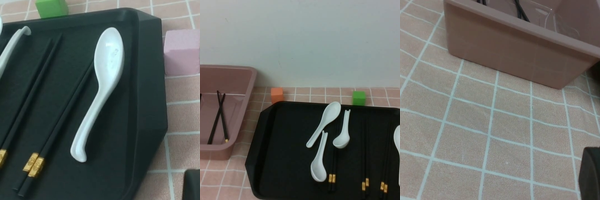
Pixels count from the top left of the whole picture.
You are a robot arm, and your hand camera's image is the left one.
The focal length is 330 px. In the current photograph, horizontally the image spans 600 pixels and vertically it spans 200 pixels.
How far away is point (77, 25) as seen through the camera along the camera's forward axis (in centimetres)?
47.2

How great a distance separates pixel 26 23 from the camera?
0.488m

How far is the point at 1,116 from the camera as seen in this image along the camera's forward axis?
361 millimetres

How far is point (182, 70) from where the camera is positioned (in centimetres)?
36.4

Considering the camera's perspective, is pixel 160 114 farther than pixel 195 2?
No

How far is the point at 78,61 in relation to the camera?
0.411 metres

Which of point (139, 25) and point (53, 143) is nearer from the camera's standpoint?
point (53, 143)

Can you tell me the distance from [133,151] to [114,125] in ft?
0.148

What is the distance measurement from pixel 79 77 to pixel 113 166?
131 mm

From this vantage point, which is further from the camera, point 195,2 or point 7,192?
point 195,2

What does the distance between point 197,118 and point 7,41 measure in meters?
0.285

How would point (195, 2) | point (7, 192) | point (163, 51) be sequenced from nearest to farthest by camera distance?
point (7, 192) → point (163, 51) → point (195, 2)

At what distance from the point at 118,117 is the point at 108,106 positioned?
19 millimetres

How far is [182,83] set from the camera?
14.11 inches

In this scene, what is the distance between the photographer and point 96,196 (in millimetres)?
271

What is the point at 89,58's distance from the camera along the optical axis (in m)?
0.409

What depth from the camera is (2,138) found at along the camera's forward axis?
334 millimetres

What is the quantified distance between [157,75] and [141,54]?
4.5 cm

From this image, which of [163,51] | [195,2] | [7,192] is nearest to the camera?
[7,192]

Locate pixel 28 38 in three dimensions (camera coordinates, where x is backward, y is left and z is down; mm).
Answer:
(-475, 101, -87)

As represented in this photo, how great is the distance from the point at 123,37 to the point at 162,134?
18.3 cm

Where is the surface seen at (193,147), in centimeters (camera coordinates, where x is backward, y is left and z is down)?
(-29.5, -8.2, 4.2)

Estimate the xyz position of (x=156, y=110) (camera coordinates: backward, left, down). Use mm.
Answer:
(-301, -51, 10)
